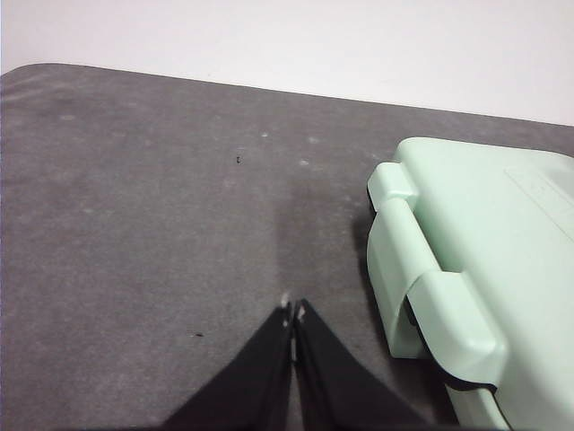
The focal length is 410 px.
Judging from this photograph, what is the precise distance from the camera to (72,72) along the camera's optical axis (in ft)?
2.037

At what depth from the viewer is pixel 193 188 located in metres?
0.390

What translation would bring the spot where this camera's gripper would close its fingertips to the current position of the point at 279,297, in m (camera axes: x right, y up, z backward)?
(-0.011, -0.028, -0.162)

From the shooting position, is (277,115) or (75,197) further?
(277,115)

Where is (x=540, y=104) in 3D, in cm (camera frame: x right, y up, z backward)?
(43.7, 19.7, -72.5)

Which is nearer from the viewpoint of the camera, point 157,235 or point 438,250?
point 438,250

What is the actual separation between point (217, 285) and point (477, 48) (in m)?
0.608

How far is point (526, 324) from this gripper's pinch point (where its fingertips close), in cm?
10.9

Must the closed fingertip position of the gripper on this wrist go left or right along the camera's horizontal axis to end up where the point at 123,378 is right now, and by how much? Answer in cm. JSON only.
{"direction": "left", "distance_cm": 9.3}

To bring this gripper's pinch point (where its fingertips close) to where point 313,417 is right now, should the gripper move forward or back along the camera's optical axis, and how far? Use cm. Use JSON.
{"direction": "back", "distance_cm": 3.1}

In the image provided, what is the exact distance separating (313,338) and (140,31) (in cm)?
65.8

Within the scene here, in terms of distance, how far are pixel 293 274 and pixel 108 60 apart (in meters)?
0.534

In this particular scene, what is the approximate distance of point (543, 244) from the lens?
22.3cm

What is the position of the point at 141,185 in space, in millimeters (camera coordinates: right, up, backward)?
(-143, 28, -382)

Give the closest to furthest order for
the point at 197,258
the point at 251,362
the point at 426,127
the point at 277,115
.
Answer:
the point at 251,362, the point at 197,258, the point at 277,115, the point at 426,127

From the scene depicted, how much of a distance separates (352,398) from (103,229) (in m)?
0.297

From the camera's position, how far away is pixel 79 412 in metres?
0.202

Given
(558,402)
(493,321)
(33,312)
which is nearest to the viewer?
(558,402)

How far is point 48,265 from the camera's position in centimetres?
28.1

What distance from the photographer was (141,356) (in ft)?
0.762

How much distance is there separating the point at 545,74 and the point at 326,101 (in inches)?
14.90

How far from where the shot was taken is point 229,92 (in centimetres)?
64.5

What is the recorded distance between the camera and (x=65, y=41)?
0.627 m

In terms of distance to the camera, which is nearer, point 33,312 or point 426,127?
point 33,312

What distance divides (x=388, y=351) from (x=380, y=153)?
0.315m

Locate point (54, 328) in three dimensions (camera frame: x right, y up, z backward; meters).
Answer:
(-0.140, -0.066, -0.240)

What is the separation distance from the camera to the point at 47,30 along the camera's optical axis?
0.617 m
